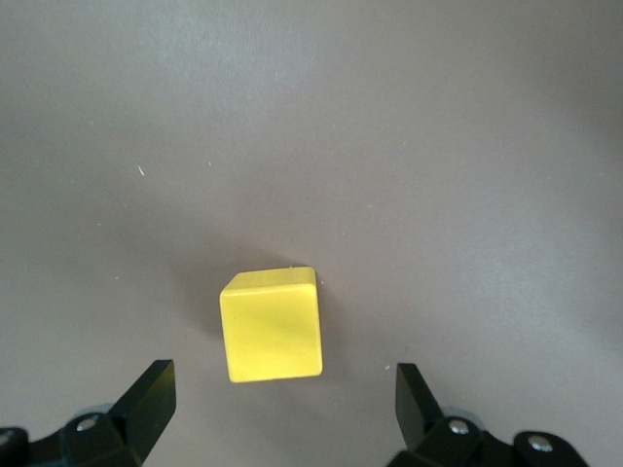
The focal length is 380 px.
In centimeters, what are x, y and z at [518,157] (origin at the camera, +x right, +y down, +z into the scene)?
(12.6, -4.8, 23.1)

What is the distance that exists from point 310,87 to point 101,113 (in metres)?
0.125

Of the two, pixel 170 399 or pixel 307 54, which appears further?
pixel 307 54

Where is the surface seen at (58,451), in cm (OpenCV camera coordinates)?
(-6.7, 5.7, 9.8)

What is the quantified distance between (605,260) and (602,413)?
103 mm

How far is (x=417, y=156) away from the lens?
22.9 cm

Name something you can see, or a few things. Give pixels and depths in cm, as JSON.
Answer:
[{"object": "block", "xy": [272, 323], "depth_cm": 18.0}]

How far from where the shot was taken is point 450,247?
0.236m

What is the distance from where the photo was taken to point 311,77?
223 millimetres

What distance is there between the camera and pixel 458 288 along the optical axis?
0.238 meters

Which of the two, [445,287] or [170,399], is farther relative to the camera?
[445,287]

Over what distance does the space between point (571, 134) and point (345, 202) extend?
146 mm

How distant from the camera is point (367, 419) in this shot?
24.7 centimetres

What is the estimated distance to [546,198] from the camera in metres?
0.234

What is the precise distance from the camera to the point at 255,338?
0.180 meters

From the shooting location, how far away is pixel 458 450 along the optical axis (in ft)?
0.311

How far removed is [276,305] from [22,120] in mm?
191

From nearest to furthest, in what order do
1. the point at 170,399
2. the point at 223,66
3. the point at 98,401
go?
the point at 170,399, the point at 223,66, the point at 98,401
